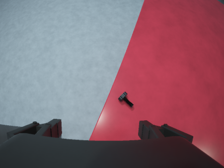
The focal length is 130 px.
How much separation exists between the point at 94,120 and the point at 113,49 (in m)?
0.625

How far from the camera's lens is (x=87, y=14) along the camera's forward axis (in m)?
1.293

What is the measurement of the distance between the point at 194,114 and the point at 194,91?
62 millimetres

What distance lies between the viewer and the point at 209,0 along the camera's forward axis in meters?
0.499

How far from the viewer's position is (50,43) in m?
1.151

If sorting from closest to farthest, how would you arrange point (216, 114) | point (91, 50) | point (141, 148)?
point (141, 148) < point (216, 114) < point (91, 50)

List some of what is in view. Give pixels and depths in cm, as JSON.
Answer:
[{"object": "bolt", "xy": [125, 99], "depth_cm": 29.1}]

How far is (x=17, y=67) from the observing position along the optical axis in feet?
3.469

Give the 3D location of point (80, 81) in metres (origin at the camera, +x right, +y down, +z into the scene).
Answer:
(-0.250, -0.018, 1.032)

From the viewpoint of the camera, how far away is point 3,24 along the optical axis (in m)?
1.281

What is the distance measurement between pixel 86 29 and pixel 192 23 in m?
1.035

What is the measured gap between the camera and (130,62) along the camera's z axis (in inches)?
13.30

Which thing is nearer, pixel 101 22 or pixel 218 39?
pixel 218 39

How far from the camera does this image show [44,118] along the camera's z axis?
0.918 metres

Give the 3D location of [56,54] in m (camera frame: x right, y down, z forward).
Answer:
(-0.508, -0.274, 1.112)

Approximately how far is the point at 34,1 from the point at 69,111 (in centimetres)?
170.0

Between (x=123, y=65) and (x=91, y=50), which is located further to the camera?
(x=91, y=50)

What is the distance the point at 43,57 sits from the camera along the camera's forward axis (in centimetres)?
109.9
